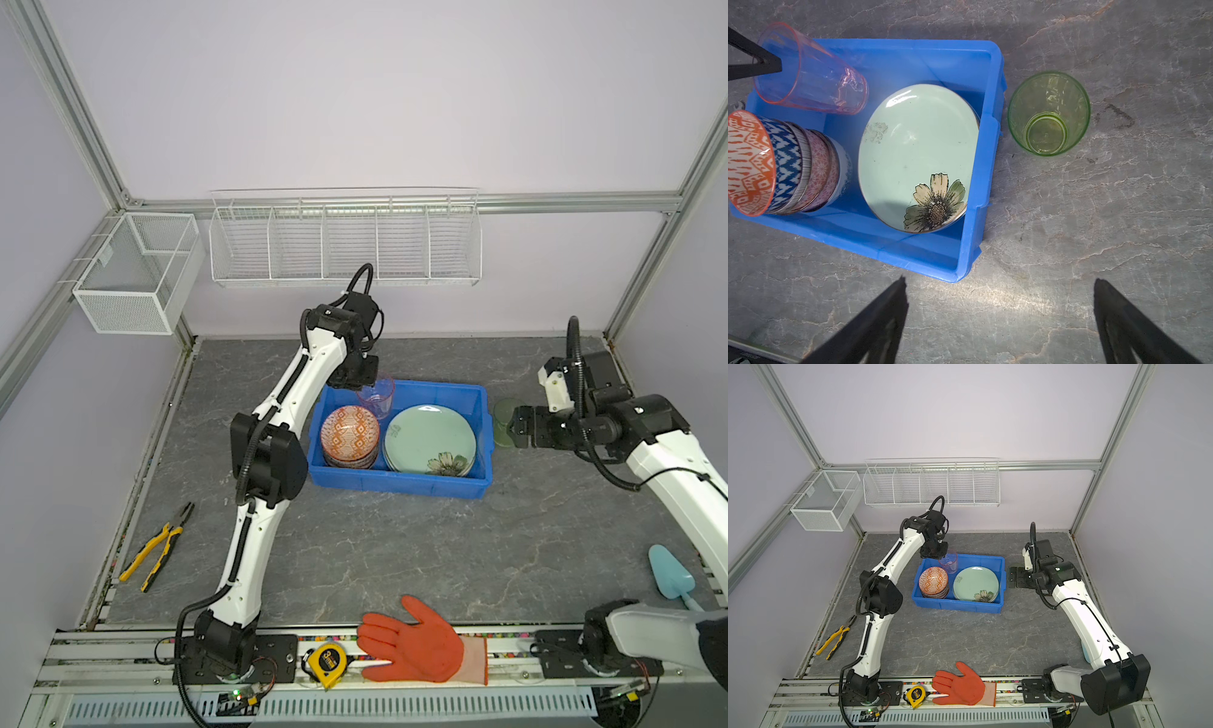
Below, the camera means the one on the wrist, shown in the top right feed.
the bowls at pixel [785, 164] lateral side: Left.
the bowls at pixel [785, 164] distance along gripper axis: 0.154 metres.
